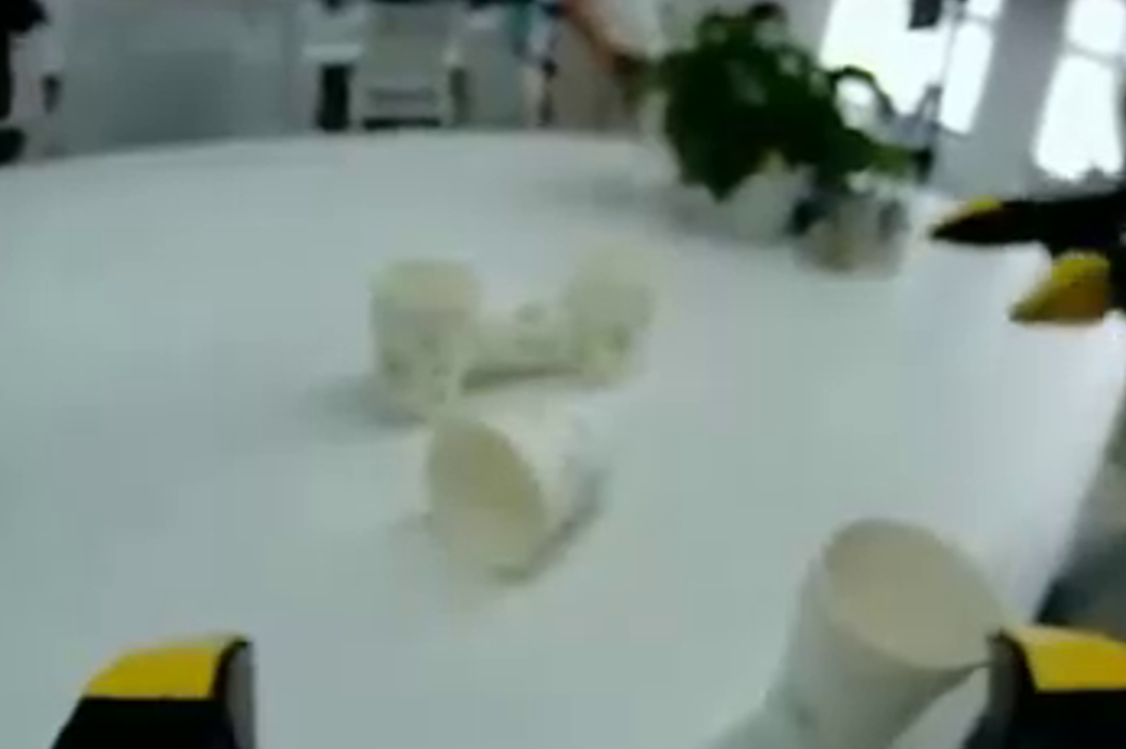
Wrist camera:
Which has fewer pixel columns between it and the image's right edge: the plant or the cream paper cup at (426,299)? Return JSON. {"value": "the plant"}
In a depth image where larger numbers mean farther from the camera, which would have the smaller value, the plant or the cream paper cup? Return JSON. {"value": "the cream paper cup"}
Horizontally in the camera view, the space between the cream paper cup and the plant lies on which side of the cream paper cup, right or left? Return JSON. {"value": "right"}
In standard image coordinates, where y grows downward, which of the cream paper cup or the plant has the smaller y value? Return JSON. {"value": "the plant"}
